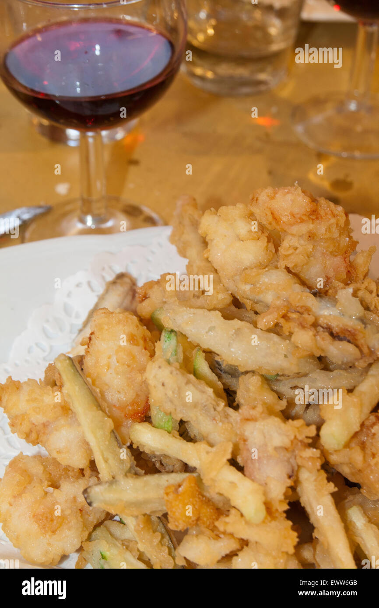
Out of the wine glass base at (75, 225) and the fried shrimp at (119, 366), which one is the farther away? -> wine glass base
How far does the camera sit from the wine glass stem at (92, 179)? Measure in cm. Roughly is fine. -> 50
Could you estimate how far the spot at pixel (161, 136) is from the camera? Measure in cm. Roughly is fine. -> 61
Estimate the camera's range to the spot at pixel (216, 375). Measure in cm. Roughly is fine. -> 32
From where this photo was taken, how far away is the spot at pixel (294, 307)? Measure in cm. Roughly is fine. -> 31
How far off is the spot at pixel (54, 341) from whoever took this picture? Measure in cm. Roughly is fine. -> 38
